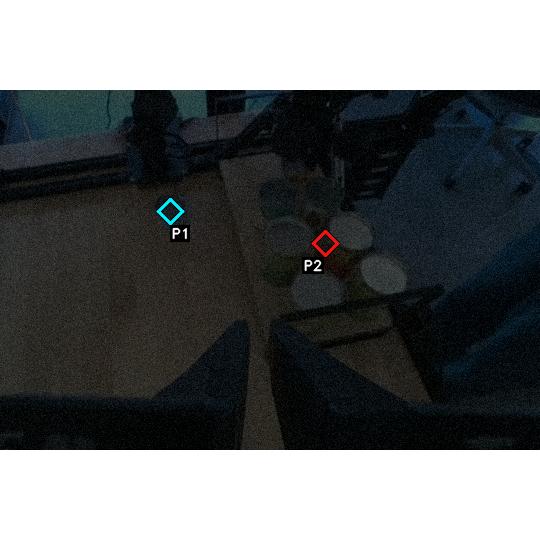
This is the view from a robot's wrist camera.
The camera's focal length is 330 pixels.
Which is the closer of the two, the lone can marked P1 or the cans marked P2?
cans

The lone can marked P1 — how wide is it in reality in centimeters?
6

